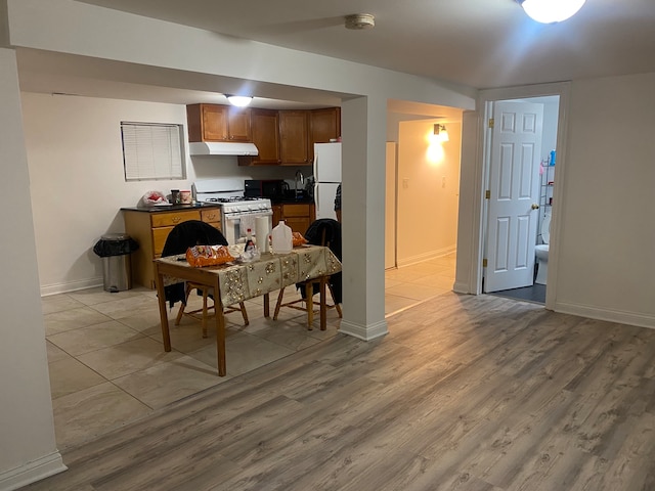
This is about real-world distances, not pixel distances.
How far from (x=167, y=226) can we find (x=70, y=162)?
1262 mm

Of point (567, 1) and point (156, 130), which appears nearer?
point (567, 1)

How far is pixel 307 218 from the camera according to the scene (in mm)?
6848

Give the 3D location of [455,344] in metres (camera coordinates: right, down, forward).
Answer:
(1.01, 0.78, 3.84)

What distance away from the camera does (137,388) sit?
3.14 meters

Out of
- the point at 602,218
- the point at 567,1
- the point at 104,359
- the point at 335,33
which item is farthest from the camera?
the point at 602,218

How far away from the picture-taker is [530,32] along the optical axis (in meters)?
2.69

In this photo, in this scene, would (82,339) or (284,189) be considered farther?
(284,189)

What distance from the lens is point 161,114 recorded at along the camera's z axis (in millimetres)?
6027

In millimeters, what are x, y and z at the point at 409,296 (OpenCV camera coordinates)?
(885, 544, 5242)

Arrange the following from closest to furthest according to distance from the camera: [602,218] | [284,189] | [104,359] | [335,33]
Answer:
1. [335,33]
2. [104,359]
3. [602,218]
4. [284,189]

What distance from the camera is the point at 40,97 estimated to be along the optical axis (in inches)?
202

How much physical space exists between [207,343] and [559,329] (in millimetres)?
2932

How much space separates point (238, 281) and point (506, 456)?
185 centimetres

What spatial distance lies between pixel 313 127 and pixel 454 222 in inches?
105

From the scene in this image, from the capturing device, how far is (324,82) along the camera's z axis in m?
3.27

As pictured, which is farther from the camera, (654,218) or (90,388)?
(654,218)

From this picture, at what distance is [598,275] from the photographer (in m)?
4.37

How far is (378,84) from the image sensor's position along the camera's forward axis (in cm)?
367

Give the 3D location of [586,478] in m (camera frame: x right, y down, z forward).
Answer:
(1.18, 1.06, 2.21)

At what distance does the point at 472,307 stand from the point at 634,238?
150 centimetres

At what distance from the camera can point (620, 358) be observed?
3521 mm

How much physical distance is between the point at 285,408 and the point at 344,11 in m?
2.17
